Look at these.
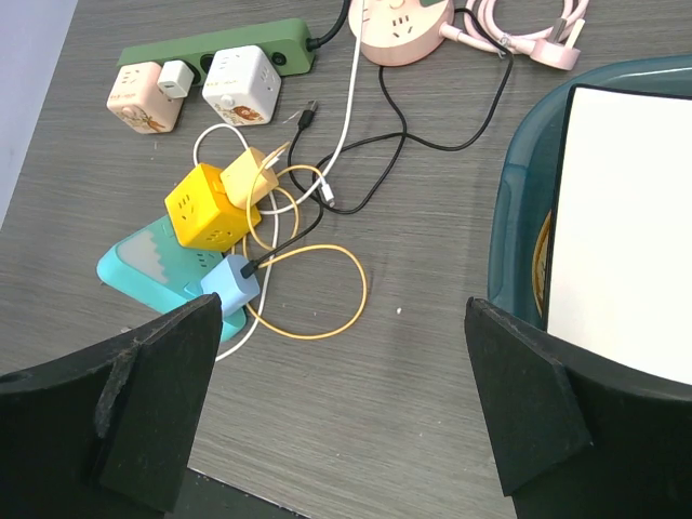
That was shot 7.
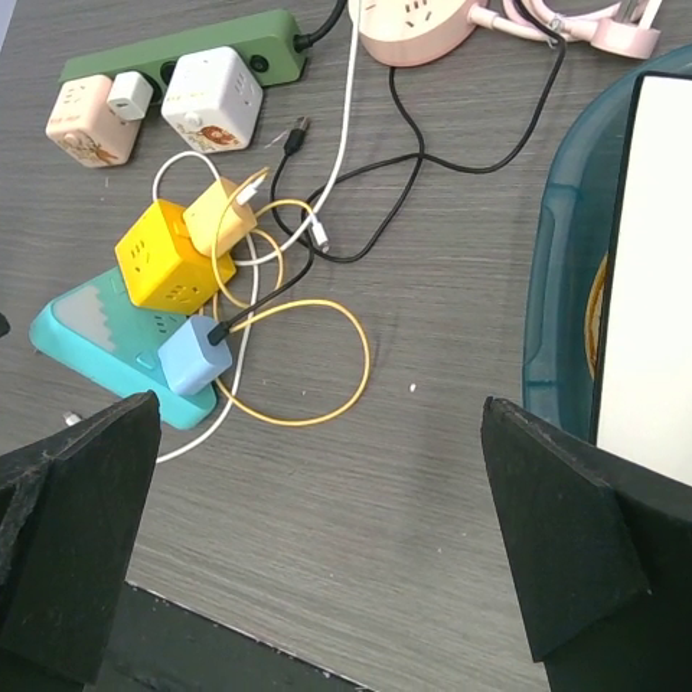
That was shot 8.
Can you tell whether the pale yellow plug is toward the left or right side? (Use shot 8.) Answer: left
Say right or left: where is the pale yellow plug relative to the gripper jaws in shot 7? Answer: left
